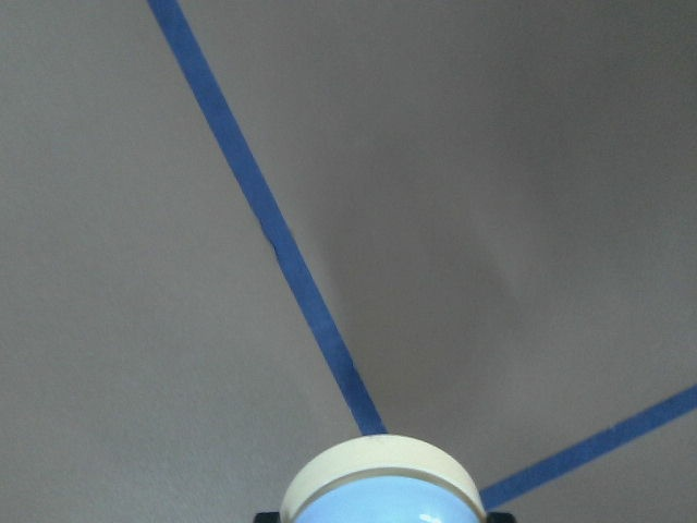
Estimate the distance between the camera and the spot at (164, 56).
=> 183 millimeters.
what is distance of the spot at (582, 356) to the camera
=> 209 millimeters or so.
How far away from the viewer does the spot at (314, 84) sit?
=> I'd estimate 186 millimeters.
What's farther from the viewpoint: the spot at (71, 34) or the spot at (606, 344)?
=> The spot at (606, 344), I'd say.
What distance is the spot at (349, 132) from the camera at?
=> Close to 189 millimeters.
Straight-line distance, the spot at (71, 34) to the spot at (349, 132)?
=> Straight line: 105 millimeters.
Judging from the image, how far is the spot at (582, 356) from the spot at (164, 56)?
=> The distance is about 200 millimeters.
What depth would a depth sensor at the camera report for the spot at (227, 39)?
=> Maybe 183 millimeters.
